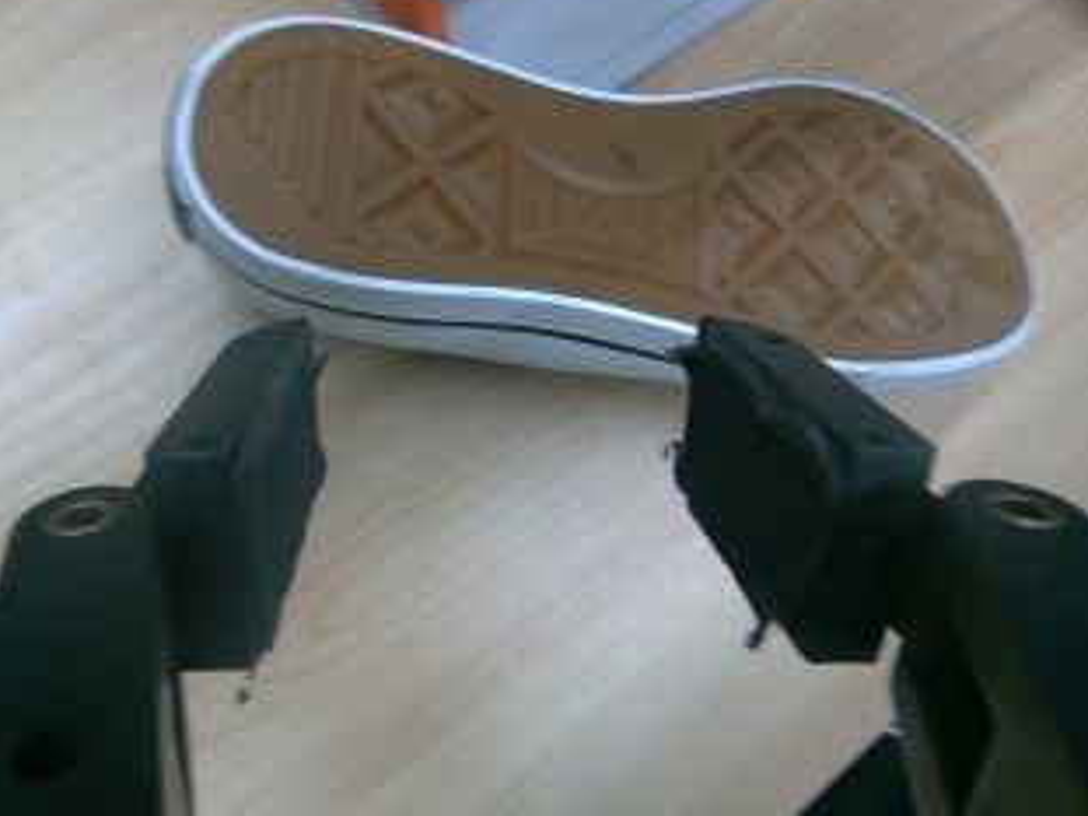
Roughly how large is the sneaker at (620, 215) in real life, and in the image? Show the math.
Physical size ≈ 22.3 cm
Opposite edges: (164, 158), (1025, 266)
Size in pixels = √((1025 − 164)² + (266 − 158)²) = 868 px
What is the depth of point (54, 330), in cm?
22.2
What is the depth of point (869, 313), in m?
0.189
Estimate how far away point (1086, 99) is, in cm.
29.8
